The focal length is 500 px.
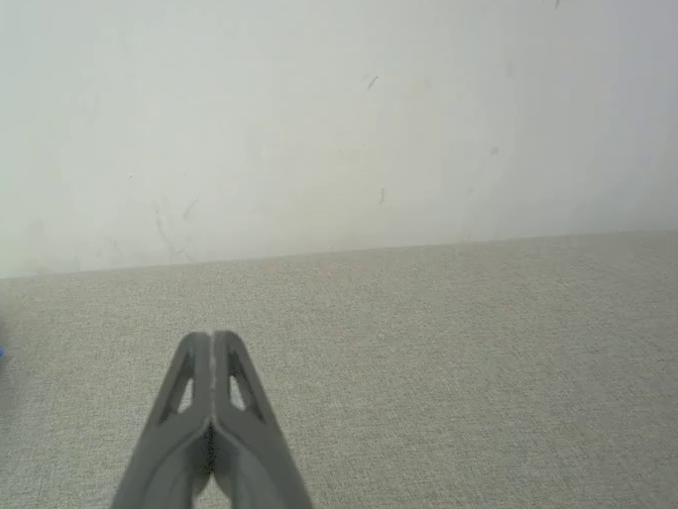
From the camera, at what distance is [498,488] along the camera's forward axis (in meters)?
0.255

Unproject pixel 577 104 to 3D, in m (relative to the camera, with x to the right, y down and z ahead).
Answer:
(0.257, -0.164, 0.618)

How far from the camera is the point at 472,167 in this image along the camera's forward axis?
62.7 centimetres

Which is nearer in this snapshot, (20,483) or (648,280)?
(20,483)

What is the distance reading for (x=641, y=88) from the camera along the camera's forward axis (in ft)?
2.055

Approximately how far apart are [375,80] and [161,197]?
0.262 metres

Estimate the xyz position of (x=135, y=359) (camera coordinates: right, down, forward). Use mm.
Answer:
(-134, 70, 312)

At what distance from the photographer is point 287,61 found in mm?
508

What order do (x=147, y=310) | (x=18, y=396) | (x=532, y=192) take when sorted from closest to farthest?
(x=18, y=396) < (x=147, y=310) < (x=532, y=192)

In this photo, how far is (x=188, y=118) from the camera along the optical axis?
0.509 metres

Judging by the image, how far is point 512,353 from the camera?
345 mm

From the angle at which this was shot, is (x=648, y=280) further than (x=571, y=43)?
No

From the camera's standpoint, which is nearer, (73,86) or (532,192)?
(73,86)

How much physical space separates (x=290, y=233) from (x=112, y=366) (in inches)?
13.18

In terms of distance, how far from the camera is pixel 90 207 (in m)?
0.529

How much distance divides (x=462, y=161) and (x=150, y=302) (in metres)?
0.401

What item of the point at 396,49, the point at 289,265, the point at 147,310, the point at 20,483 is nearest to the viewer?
the point at 20,483

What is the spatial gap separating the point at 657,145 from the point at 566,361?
447mm

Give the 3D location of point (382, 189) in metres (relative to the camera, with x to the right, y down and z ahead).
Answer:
(0.049, -0.075, 0.613)

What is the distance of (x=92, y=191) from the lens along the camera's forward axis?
1.704ft

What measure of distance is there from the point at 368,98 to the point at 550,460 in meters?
0.394

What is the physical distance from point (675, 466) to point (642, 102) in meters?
0.481

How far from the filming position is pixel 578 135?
0.640 metres
